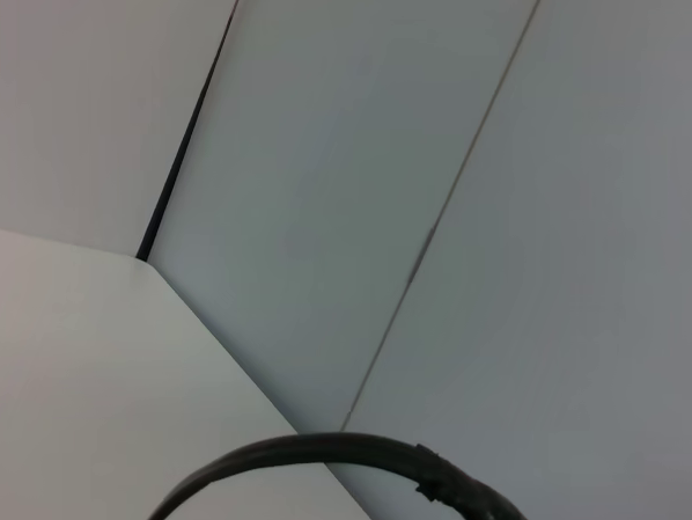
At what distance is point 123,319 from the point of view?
65.0 cm

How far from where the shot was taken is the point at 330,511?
19.54 inches

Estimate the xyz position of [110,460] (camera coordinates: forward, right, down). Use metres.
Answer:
(0.442, -0.147, 0.125)

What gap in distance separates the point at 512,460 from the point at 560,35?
0.284m

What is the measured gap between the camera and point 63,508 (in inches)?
15.11

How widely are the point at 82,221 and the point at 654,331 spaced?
23.41 inches

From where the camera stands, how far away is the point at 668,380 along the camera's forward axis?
1.286 feet

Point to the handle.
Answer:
(325, 446)

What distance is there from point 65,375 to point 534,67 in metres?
0.398

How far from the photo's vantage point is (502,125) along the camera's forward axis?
1.629ft

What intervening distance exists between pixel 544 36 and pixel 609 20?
4.6cm

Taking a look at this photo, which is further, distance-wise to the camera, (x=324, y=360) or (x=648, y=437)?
(x=324, y=360)

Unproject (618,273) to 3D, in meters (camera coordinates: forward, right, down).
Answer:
(0.421, 0.164, 0.008)

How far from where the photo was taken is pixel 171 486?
443mm

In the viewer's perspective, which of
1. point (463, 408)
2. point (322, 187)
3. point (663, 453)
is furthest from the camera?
point (322, 187)

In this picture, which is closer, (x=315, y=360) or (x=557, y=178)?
(x=557, y=178)

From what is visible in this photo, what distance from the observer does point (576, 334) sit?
0.435 m

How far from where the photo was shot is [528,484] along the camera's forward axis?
44.5cm
